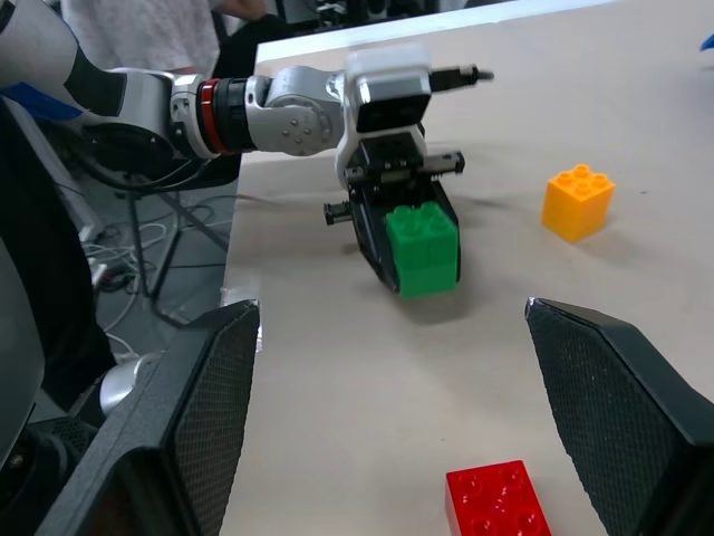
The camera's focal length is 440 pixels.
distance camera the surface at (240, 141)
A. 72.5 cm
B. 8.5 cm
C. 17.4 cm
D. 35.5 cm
D. 35.5 cm
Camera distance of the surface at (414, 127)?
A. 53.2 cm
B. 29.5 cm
B. 29.5 cm
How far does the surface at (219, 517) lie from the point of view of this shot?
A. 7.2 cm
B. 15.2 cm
A. 7.2 cm
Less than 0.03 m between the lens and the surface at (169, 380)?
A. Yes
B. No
B. No
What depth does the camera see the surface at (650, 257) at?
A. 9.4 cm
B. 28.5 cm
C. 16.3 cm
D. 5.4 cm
B. 28.5 cm
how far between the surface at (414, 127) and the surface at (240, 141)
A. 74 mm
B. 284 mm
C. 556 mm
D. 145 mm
D. 145 mm
